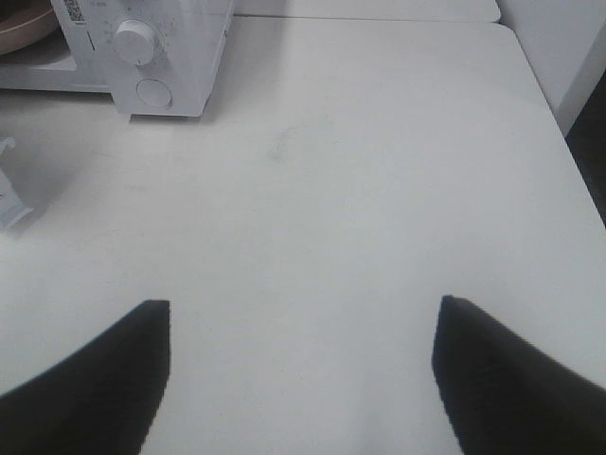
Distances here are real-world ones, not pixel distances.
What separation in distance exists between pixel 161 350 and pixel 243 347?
0.267m

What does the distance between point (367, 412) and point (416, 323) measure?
0.081m

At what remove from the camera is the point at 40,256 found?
0.419 meters

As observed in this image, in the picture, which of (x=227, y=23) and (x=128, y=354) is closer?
(x=128, y=354)

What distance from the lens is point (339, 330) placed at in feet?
1.230

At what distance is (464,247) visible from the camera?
0.427 meters

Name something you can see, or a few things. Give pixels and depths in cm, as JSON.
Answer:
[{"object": "bare counter", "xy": [360, 171], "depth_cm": 48.9}]

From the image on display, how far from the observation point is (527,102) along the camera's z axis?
0.564 metres

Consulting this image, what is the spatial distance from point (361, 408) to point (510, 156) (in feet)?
1.028

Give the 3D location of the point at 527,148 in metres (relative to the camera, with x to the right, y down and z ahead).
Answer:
(0.242, -0.066, 0.513)

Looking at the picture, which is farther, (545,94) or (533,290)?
(545,94)

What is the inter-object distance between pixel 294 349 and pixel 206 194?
0.181 m

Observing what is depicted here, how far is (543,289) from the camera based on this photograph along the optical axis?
0.400 meters

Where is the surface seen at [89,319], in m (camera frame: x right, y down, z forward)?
(-0.171, 0.088, 0.381)

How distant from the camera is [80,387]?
0.077m

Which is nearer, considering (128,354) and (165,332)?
(128,354)

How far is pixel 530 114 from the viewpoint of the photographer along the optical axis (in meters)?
0.551

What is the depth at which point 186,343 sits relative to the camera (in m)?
0.369
